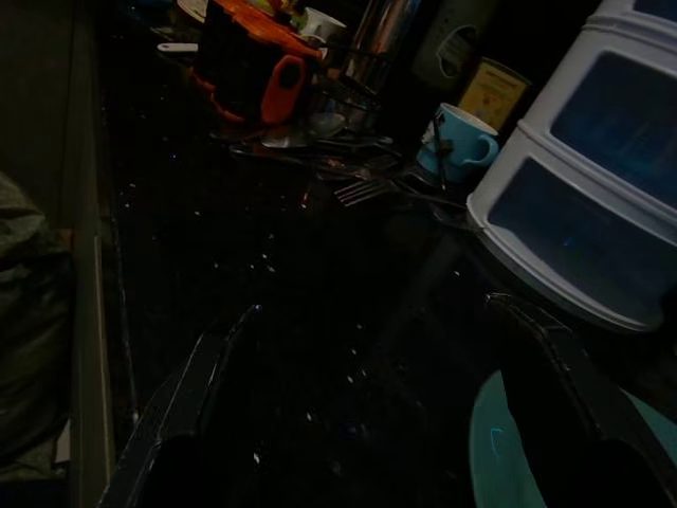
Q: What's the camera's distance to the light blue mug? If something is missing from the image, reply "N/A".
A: Roughly 599 mm.
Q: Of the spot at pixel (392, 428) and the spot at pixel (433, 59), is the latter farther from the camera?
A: Yes.
